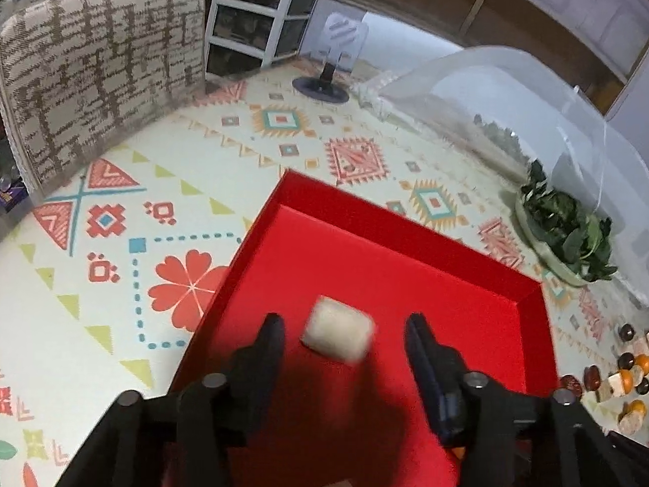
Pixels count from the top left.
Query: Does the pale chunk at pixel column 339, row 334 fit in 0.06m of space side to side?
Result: yes
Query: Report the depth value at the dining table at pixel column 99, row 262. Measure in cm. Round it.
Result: 15cm
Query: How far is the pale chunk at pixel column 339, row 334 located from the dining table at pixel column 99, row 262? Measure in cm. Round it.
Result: 15cm
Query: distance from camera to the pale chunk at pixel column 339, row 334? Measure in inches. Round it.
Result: 6in
